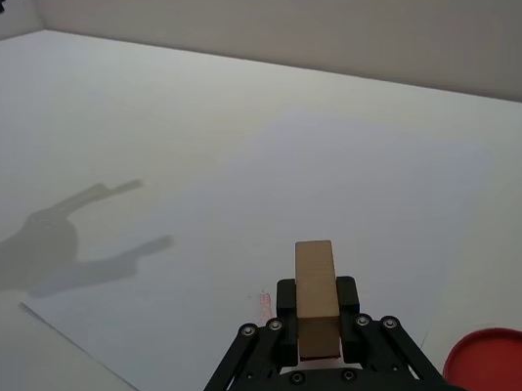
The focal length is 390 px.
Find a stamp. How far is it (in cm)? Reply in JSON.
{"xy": [317, 291], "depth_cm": 16.6}
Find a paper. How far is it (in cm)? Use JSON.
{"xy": [335, 181], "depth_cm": 30.6}
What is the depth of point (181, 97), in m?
0.446
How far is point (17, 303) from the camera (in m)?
0.221
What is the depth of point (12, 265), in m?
0.244
